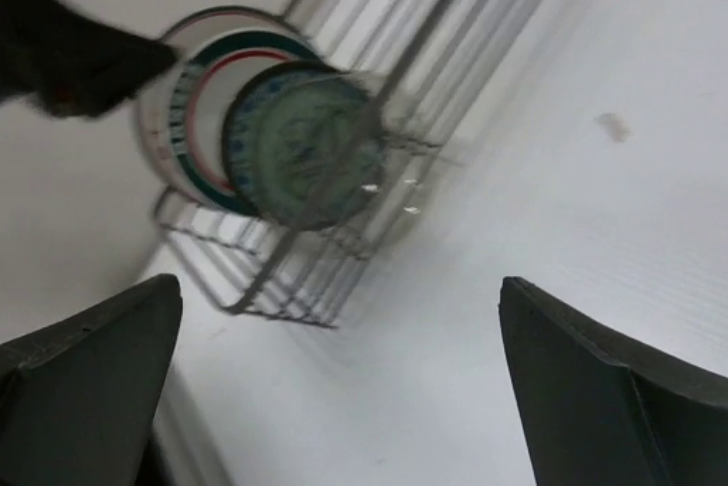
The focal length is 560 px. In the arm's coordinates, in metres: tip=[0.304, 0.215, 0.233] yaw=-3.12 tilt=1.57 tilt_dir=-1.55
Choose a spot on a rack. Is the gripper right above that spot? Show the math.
Rack: at (340, 291)
Going straight down, the gripper lands at: (626, 467)
Offset right in the image ~ -0.193 m
Offset up in the image ~ 0.179 m
Image right, in the arm's axes = (cos(yaw), sin(yaw)) = (cos(-3.12), sin(-3.12)) = (-1.000, -0.022)
Image up, in the arm's axes = (-sin(yaw), cos(yaw)) = (0.022, -1.000)
Move = offset right * image right + offset up * image up = -0.193 * (-1.000, -0.022) + 0.179 * (0.022, -1.000) = (0.197, -0.175) m
Target = tip + move = (0.304, 0.215) + (0.197, -0.175) = (0.501, 0.040) m
Length of the move = sqrt(0.197**2 + (-0.175)**2) = 0.264 m
Lined up (within 0.02 m)? 0.264 >= 0.02, so no
